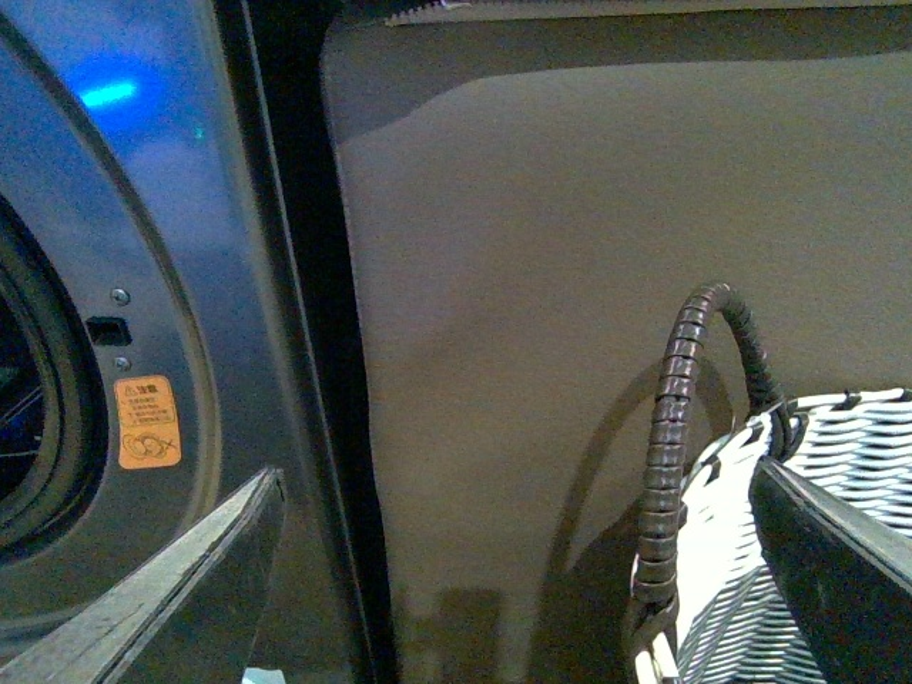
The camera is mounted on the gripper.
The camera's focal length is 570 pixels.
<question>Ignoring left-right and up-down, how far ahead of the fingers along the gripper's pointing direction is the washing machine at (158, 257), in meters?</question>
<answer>0.171 m</answer>
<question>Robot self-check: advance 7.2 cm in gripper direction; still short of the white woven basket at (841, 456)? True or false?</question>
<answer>True</answer>
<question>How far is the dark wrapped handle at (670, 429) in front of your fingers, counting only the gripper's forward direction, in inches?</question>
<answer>2.5 in</answer>
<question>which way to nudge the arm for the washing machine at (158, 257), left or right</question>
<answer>Left</answer>
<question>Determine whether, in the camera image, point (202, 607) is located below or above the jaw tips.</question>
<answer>Below</answer>
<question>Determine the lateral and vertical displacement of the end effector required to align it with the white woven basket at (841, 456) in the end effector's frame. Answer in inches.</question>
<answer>Right by 8.1 in; down by 5.5 in</answer>
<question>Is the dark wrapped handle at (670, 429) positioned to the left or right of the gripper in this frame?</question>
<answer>Right</answer>
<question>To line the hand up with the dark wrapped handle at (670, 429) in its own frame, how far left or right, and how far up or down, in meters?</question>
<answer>Right by 0.058 m; down by 0.040 m</answer>
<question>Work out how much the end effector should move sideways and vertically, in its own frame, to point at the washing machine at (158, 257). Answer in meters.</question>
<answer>Left by 0.146 m; down by 0.024 m</answer>
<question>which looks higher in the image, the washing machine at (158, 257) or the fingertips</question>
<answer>The washing machine at (158, 257)</answer>
